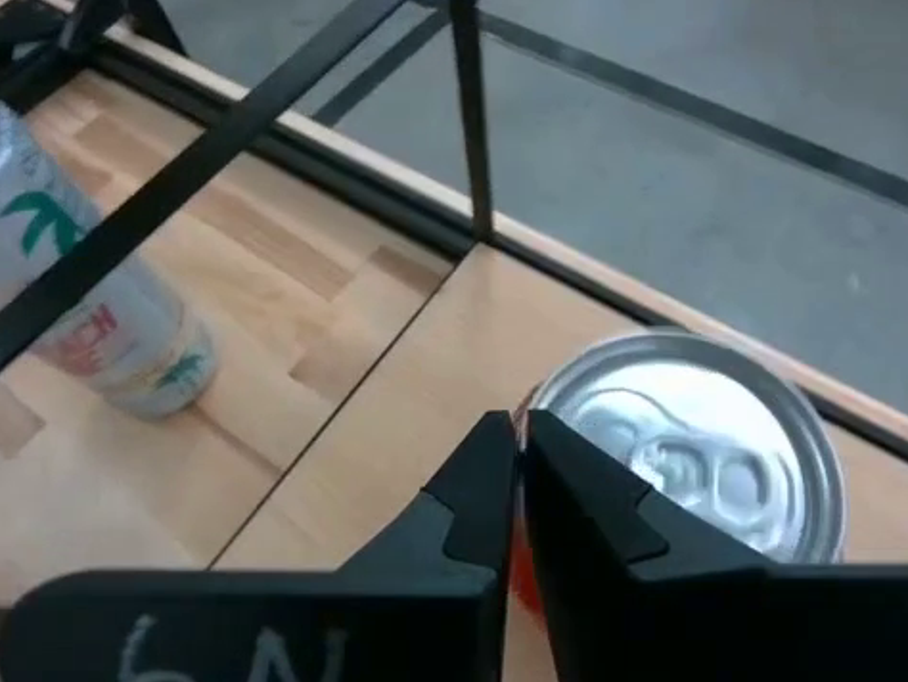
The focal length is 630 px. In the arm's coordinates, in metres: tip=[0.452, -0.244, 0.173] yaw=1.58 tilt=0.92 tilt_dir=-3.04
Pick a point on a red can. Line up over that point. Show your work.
Red can: pixel (684, 466)
Where the gripper would land: (549, 601)
Gap right in the picture ≈ 0.028 m
Gap up in the picture ≈ 0.000 m
Picture right, in the arm's axes = (cos(yaw), sin(yaw)) = (cos(1.58), sin(1.58)) = (-0.009, 1.000)
Picture up, in the arm's axes = (-sin(yaw), cos(yaw)) = (-1.000, -0.009)
Move = gap right · picture right + gap up · picture up = 0.028 · (-0.009, 1.000) + 0.000 · (-1.000, -0.009) = (0.000, 0.028) m
New position = tip + move = (0.452, -0.244) + (0.000, 0.028) = (0.452, -0.216) m
Distance to move = √(0.000² + 0.028²) = 0.028 m
Already lined up (within 0.02 m)? 0.028 ≥ 0.02, so no
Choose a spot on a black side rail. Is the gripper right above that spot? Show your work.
Black side rail: pixel (470, 112)
Where the gripper would land: (549, 601)
Gap right in the picture ≈ -0.016 m
Gap up in the picture ≈ 0.139 m
Picture right, in the arm's axes = (cos(yaw), sin(yaw)) = (cos(1.58), sin(1.58)) = (-0.009, 1.000)
Picture up, in the arm's axes = (-sin(yaw), cos(yaw)) = (-1.000, -0.009)
Move = gap right · picture right + gap up · picture up = -0.016 · (-0.009, 1.000) + 0.139 · (-1.000, -0.009) = (-0.139, -0.017) m
New position = tip + move = (0.452, -0.244) + (-0.139, -0.017) = (0.313, -0.261) m
Distance to move = √((-0.139)² + (-0.017)²) = 0.140 m
Lined up (within 0.02 m)? 0.140 ≥ 0.02, so no
